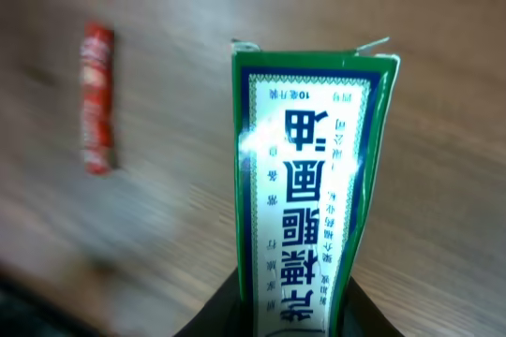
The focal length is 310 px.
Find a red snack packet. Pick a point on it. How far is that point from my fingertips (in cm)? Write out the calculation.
Where the fingertips would meet: pixel (290, 279), depth ≈ 9.5 cm
Red snack packet: pixel (97, 47), depth ≈ 33.1 cm
Ahead = object depth - fingertip depth = 33.1 - 9.5 = 23.6 cm
Right of the fingertips ≈ -21.3 cm
Down from the fingertips ≈ -16.7 cm
Total distance = √(ahead² + right² + down²) = √(23.6² + (-21.3)² + (-16.7)²) = 35.9 cm
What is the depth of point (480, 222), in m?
0.258
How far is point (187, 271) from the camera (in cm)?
34.3
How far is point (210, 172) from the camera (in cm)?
32.0
